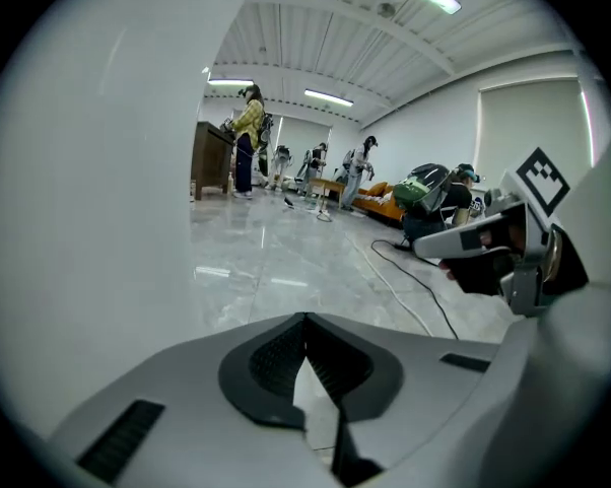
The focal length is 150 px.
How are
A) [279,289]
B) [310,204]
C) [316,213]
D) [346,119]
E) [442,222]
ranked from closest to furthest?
[279,289] < [442,222] < [316,213] < [310,204] < [346,119]

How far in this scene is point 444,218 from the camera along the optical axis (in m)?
0.873

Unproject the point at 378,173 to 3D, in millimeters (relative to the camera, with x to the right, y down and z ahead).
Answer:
(1866, -1788, 3509)

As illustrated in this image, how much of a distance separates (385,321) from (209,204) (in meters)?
1.460

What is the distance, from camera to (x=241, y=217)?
1012 mm

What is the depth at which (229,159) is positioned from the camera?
69.12 inches

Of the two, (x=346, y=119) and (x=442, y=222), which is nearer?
(x=442, y=222)

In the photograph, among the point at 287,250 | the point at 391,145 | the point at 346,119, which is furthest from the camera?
the point at 346,119

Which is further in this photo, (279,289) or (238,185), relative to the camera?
(238,185)

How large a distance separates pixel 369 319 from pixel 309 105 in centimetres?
578.3

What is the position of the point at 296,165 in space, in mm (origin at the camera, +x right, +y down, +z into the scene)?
(-293, -2717, 4945)

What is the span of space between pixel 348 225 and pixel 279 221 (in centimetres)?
76.6

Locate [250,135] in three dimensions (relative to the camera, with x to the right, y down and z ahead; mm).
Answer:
(-670, -1322, 1560)

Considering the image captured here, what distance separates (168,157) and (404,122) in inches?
167.02

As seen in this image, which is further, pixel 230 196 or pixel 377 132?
pixel 377 132

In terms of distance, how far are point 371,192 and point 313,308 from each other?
133.20 inches

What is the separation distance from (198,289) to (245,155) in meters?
1.824

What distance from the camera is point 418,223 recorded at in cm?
96.7

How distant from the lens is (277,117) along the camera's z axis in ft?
13.692

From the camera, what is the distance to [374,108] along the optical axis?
10.467 feet

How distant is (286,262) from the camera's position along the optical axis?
0.589 meters

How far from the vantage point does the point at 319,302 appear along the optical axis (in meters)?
0.418

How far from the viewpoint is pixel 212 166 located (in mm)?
1352
